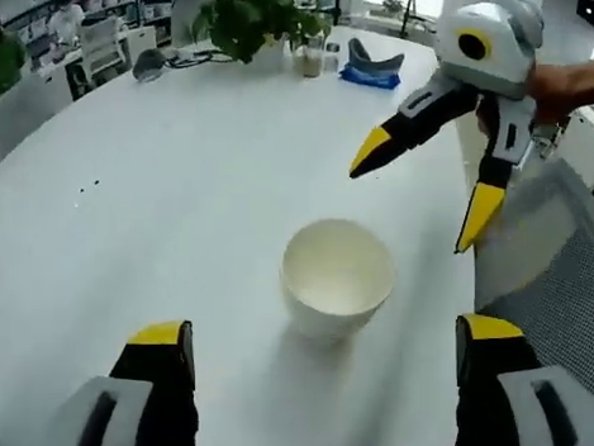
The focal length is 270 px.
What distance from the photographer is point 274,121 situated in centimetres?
50.0

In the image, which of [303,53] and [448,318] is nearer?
[448,318]

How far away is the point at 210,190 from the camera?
0.366 meters

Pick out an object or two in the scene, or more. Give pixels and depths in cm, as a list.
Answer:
- white table [100,237]: 29.9 cm

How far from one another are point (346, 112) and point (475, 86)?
39.9 centimetres

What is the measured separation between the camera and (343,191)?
1.219 ft

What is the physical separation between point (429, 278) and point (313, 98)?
0.481 m

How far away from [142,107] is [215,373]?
63.5 cm

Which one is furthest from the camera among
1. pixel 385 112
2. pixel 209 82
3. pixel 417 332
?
pixel 209 82

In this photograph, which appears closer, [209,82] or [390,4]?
[209,82]

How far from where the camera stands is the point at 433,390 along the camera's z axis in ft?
0.647

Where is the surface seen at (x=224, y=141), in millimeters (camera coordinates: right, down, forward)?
(-131, -142, 450)

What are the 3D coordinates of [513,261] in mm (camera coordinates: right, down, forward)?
(302, 64, 285)

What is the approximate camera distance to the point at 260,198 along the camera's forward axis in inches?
14.15

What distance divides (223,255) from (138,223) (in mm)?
138

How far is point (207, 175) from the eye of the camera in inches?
15.24

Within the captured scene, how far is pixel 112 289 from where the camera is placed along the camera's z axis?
255 millimetres

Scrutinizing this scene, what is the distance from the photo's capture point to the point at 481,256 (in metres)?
0.333
